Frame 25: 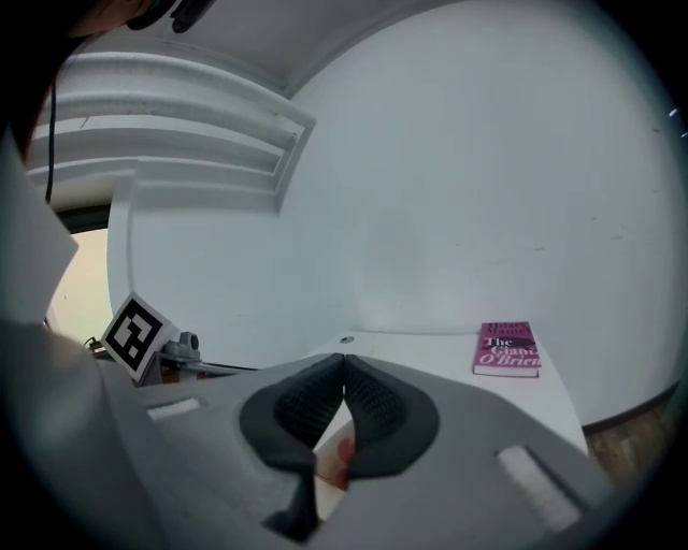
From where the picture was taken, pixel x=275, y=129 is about 800 millimetres away.
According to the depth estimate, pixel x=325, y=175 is 820 millimetres from the camera.
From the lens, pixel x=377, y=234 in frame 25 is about 687 millimetres away.
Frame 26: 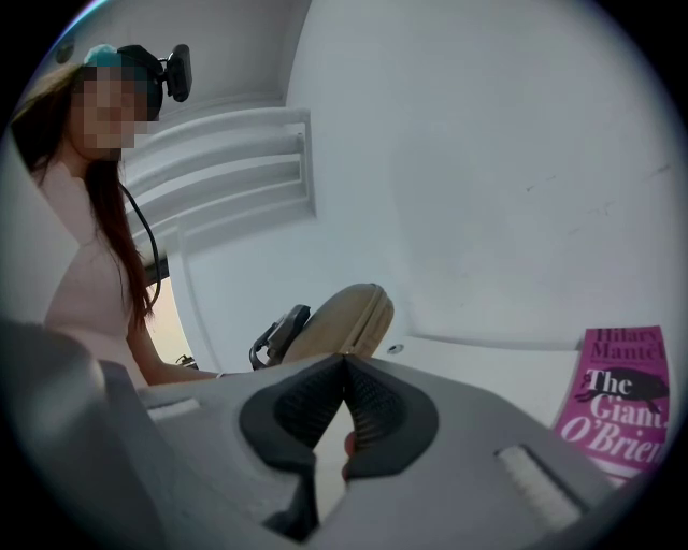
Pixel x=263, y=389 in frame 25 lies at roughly 54 millimetres from the camera.
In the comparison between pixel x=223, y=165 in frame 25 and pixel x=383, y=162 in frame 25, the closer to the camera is pixel x=383, y=162 in frame 25.
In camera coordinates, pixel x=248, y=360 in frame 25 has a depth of 838 millimetres.
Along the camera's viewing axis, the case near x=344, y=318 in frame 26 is 149 millimetres out.
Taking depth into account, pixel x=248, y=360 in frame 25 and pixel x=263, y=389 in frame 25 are 1069 millimetres apart.
